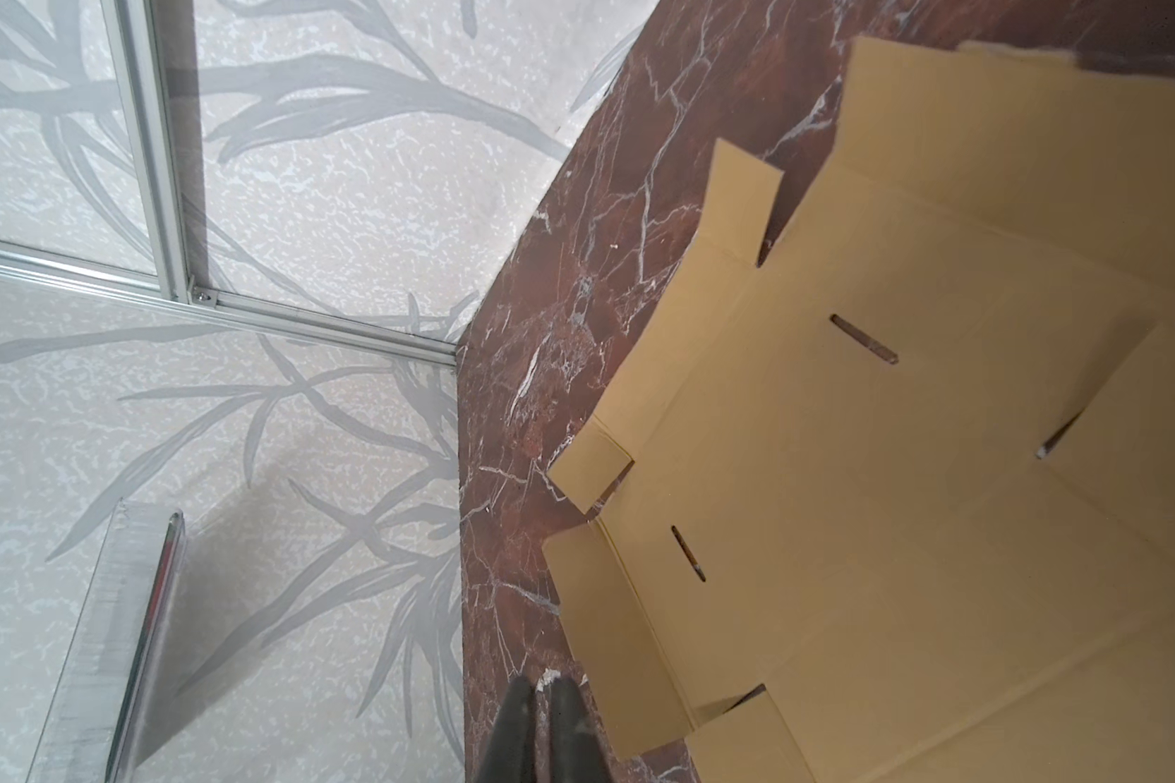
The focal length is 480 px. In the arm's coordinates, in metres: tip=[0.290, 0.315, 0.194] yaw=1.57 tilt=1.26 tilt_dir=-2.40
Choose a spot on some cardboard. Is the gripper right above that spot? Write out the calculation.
Cardboard: at (950, 592)
Going straight down, the gripper lands at: (988, 648)
Error right in the image ≈ -0.008 m
Error up in the image ≈ 0.018 m
Image right, in the arm's axes = (cos(yaw), sin(yaw)) = (cos(1.57), sin(1.57)) = (0.001, 1.000)
Image up, in the arm's axes = (-sin(yaw), cos(yaw)) = (-1.000, 0.001)
Move = error right × image right + error up × image up = -0.008 × (0.001, 1.000) + 0.018 × (-1.000, 0.001) = (-0.018, -0.008) m
New position = tip + move = (0.290, 0.315) + (-0.018, -0.008) = (0.272, 0.307) m
Length of the move = √((-0.018)² + (-0.008)²) = 0.01970 m
Lined up (within 0.02 m)? 0.01970 < 0.02, so yes
